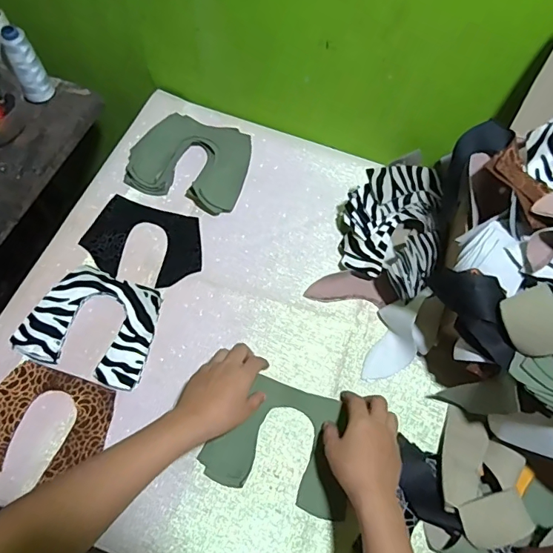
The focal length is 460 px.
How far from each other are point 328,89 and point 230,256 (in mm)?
268

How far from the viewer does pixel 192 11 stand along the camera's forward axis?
615mm

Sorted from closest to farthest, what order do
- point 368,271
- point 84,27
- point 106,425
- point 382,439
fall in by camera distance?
1. point 382,439
2. point 106,425
3. point 368,271
4. point 84,27

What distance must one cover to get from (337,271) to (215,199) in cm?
20.1

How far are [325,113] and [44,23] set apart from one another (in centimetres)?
43.6

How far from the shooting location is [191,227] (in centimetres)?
64.7

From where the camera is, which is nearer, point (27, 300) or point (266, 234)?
point (27, 300)

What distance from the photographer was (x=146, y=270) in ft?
2.012

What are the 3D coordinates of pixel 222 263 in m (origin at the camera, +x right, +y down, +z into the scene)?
(-0.074, -0.018, 0.627)

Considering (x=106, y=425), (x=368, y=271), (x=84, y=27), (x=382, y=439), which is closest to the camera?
(x=382, y=439)

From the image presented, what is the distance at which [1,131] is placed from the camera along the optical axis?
2.169 ft

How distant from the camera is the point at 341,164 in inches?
27.13

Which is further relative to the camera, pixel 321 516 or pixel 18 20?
pixel 18 20

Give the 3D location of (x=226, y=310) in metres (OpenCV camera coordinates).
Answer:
(-0.066, 0.044, 0.599)

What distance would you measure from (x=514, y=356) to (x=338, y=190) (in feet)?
1.116

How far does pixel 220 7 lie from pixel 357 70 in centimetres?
19.6

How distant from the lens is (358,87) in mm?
612

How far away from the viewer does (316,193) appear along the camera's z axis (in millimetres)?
676

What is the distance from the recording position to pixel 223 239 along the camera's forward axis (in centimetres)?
64.3

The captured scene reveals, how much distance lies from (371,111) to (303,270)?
0.244 metres

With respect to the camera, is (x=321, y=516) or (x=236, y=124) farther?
(x=236, y=124)

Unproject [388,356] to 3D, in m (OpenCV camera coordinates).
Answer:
(0.142, 0.101, 0.579)

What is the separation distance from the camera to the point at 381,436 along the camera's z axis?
0.477 metres
